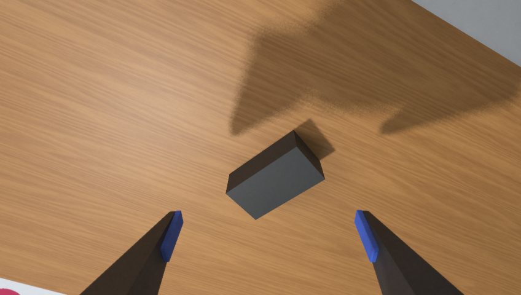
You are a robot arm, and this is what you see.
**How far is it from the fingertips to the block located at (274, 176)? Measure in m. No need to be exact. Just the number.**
0.03

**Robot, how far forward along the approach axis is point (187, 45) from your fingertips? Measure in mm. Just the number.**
48

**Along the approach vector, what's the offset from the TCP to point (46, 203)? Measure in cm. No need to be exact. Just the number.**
5

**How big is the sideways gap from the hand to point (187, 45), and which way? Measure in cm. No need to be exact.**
4 to the left

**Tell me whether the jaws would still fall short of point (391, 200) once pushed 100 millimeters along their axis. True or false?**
False.

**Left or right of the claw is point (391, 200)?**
right

